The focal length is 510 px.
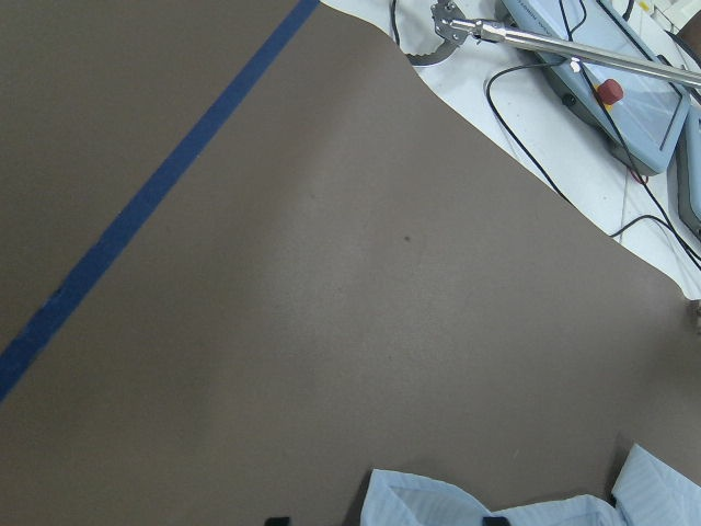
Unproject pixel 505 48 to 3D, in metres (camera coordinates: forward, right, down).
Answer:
(0.609, 0.185, -0.260)

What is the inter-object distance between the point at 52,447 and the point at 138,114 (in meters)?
0.146

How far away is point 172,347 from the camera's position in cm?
20.6

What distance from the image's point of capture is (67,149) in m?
0.213

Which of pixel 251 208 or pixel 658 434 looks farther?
pixel 658 434

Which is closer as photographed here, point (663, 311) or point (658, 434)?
point (658, 434)

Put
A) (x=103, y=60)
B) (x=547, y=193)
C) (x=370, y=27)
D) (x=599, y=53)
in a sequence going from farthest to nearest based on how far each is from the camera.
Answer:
(x=599, y=53) → (x=547, y=193) → (x=370, y=27) → (x=103, y=60)

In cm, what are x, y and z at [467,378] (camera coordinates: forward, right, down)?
(27.5, 6.3, 6.1)

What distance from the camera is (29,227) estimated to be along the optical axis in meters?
0.196

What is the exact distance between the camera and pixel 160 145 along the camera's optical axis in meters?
0.235

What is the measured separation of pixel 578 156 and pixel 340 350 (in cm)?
48.6

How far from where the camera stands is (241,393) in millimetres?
213

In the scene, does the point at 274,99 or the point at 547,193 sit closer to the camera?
the point at 274,99

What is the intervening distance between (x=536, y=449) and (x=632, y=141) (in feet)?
1.576

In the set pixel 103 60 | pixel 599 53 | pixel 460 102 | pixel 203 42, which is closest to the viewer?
pixel 103 60

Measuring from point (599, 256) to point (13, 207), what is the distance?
0.359m

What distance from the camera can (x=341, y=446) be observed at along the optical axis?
227mm

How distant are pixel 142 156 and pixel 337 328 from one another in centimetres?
11.9

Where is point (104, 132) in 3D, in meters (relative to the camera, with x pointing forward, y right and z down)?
(0.224, -0.109, -0.059)

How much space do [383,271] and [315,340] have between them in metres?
0.058

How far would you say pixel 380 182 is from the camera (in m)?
0.294

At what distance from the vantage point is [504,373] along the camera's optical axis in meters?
0.289

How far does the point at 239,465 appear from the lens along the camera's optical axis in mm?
203
